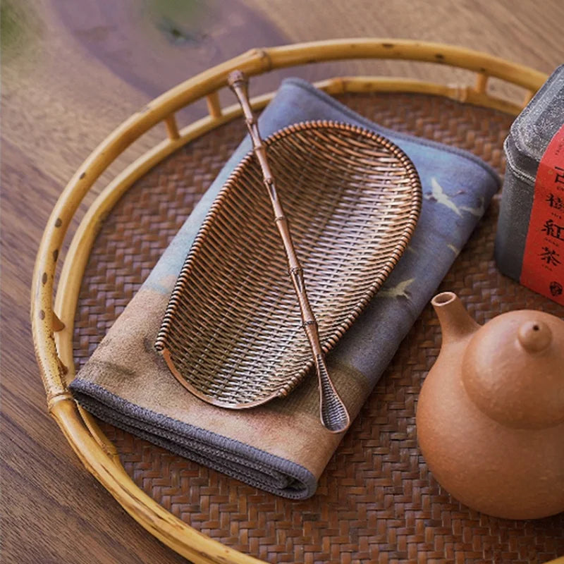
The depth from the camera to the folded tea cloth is 54.6 cm.
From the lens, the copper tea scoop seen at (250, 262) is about 57.7 cm away.
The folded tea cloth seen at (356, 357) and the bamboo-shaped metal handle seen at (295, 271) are 4.1 cm apart.
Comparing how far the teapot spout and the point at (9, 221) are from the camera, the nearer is the teapot spout.
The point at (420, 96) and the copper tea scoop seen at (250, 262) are 12.1 cm apart.
